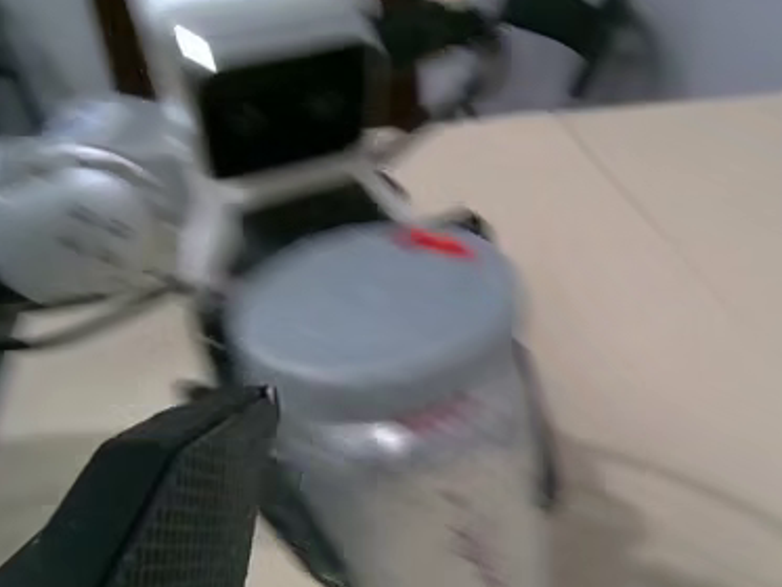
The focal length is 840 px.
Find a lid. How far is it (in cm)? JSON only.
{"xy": [378, 317], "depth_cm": 14.7}
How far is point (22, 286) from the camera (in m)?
0.277
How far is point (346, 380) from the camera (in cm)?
13.4
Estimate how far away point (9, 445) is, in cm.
39.9
